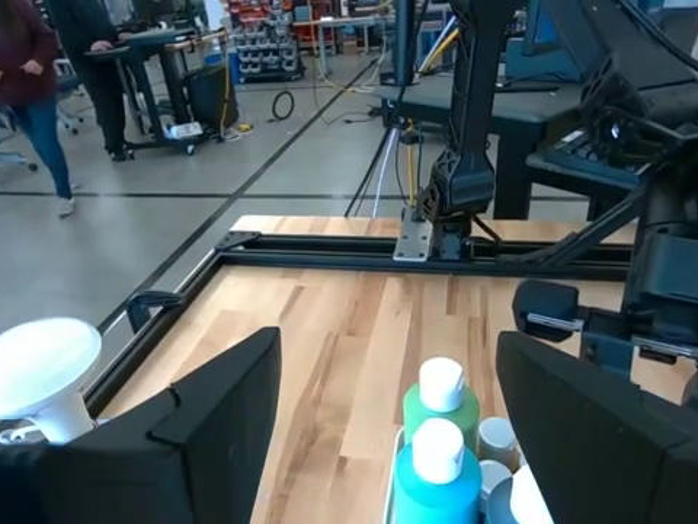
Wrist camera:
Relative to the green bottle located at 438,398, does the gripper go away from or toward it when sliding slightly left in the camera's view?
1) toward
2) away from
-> 2)
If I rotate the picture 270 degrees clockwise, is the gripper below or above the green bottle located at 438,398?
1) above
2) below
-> 2)
